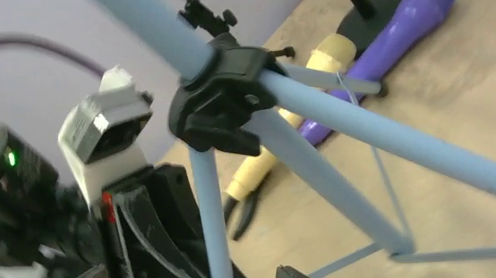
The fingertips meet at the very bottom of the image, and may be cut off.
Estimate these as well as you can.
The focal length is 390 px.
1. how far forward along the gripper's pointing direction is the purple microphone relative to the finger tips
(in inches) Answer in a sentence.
The remaining forward travel before the fingers are even with the purple microphone is 13.5 in.
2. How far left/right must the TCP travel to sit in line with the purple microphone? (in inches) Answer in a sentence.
The lateral move that lines the hand up with the purple microphone is 9.9 in to the right.
